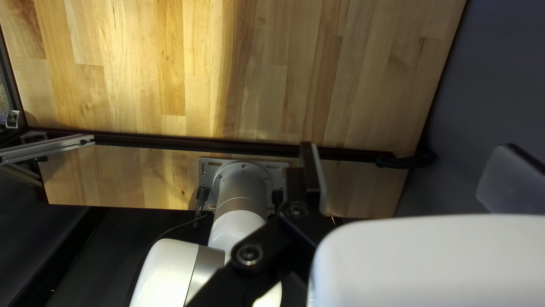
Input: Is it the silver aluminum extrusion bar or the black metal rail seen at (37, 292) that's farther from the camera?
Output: the black metal rail
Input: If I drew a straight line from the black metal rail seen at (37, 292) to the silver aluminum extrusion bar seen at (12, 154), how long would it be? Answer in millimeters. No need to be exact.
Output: around 450 millimeters
